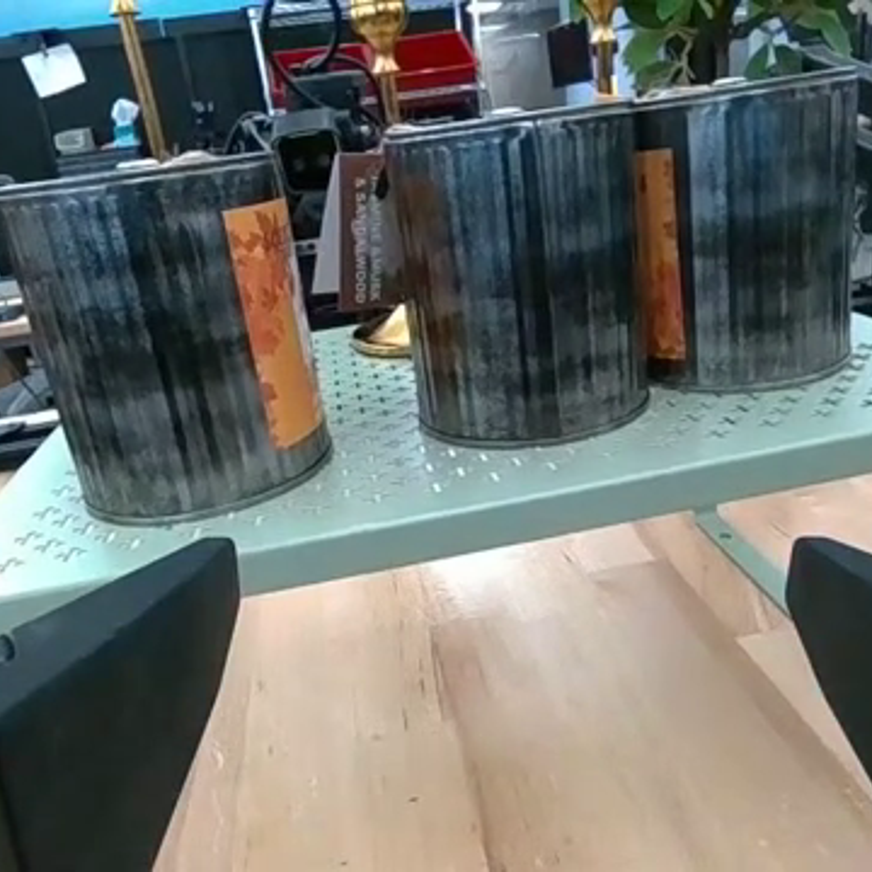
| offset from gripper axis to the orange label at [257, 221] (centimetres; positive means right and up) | [-6.1, +4.0] |
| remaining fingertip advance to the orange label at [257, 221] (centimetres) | 11.5 |
